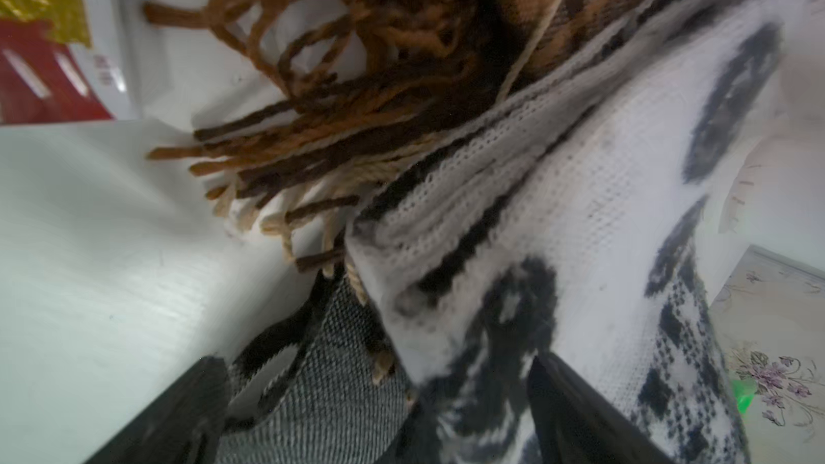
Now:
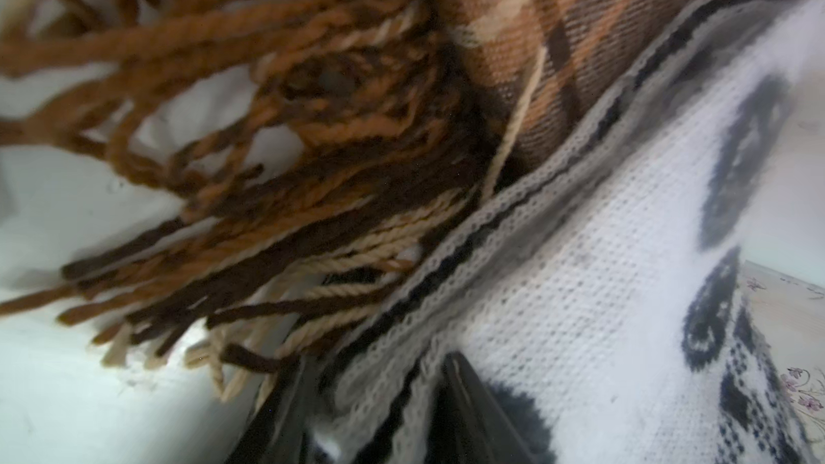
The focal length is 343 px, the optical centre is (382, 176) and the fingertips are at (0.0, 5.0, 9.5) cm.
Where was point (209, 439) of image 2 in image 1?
[277, 306]
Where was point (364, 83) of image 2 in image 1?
[425, 6]
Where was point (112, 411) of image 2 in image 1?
[215, 262]
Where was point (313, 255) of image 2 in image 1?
[368, 155]
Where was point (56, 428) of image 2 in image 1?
[177, 264]
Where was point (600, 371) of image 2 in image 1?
[598, 256]
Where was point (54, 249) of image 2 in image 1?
[191, 119]
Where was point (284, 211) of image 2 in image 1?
[351, 113]
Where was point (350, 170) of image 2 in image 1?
[403, 84]
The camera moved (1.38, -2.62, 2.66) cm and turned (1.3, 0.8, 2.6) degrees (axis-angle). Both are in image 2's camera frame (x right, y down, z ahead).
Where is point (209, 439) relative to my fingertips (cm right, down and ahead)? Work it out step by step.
Match in image 1: (277, 306)
Lens distortion: small
With the camera's turn undone = (277, 306) rotated by (-1.3, -0.8, -2.6) degrees = (277, 320)
Disparity in y = 320 - 439 = -119 px
Pixels from centre = 320 - 176 = 144 px
Depth = (focal length * move down - pixels from centre * move ahead) / disparity = (343 * (-2.62) - 144 * 2.66) / (-119) = (-898.66 - 383.04) / (-119) = -1281.7 / (-119) = 10.8 cm
Right of the camera ~ -5.5 cm
Down from the camera ~ 7.8 cm
From the fingertips = (right, down, depth) - fingertips = (-5.5, 7.8, 10.8) - (0.0, 5.0, 9.5) = (-5.5, 2.8, 1.3) cm
If I closed now, would that point be between the fingertips? no
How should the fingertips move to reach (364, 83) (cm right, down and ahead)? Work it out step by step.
Match in image 1: (425, 6)
Lens distortion: small, but non-square pixels can throw off triangulation
Estimated depth ~ 8.2 cm
Right of the camera = (x - centre x) * depth / focal length = (364 - 382) * 8.2 / 343 = -0.4 cm
Down from the camera = (y - centre y) * depth / focal length = (83 - 176) * 8.2 / 343 = -2.2 cm
From the fingertips = (right, down, depth) - fingertips = (-0.4, -2.2, 8.2) - (0.0, 5.0, 9.5) = (-0.4, -7.2, -1.3) cm
If I closed now, would that point be between the fingertips? no
